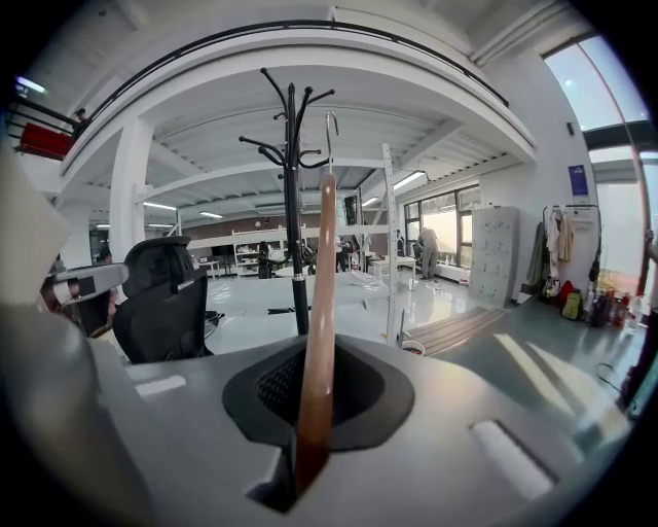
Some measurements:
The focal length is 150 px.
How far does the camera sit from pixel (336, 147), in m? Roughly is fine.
It's 2.2 metres away.

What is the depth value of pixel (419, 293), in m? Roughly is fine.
Its depth is about 3.1 metres.

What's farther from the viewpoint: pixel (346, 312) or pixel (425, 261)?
Pixel (425, 261), by depth.

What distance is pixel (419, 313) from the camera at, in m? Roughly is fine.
Pixel (419, 313) sits about 2.3 metres away.

